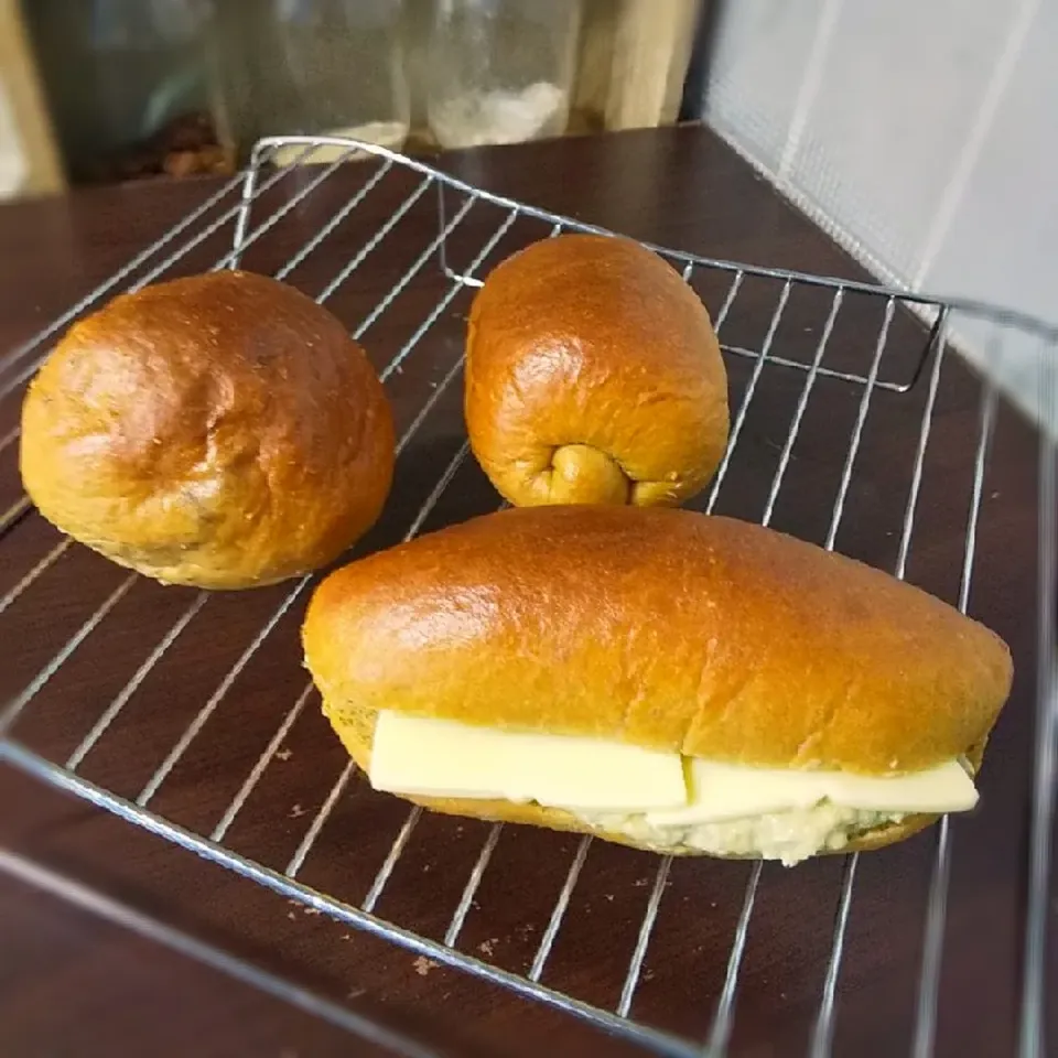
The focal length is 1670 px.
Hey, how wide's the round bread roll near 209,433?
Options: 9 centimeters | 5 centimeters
9 centimeters
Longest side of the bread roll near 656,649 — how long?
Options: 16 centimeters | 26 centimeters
16 centimeters
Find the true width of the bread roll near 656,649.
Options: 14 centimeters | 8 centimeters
8 centimeters
